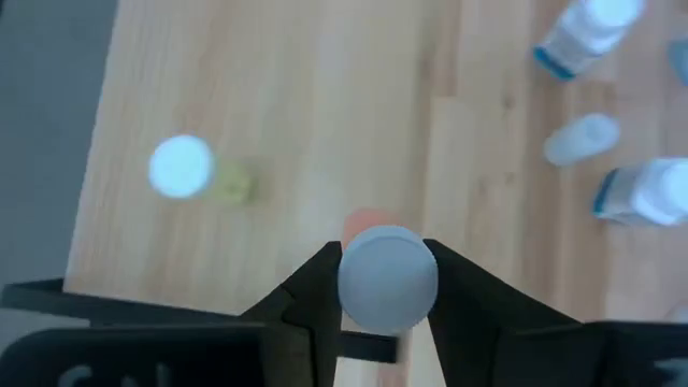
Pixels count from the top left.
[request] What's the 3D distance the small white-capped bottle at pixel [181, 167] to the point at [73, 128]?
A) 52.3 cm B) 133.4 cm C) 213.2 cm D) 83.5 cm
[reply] B
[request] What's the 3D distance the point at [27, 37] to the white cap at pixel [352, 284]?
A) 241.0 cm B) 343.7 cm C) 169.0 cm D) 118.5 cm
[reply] C
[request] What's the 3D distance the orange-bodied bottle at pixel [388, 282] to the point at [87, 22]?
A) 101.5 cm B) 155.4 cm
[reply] B
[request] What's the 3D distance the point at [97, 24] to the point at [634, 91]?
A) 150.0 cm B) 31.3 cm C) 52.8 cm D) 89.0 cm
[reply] A
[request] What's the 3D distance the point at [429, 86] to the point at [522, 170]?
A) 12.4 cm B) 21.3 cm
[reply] A
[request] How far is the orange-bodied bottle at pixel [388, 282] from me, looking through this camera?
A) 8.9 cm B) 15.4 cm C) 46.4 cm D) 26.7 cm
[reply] A
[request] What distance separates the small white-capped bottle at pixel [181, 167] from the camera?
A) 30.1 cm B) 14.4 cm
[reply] B
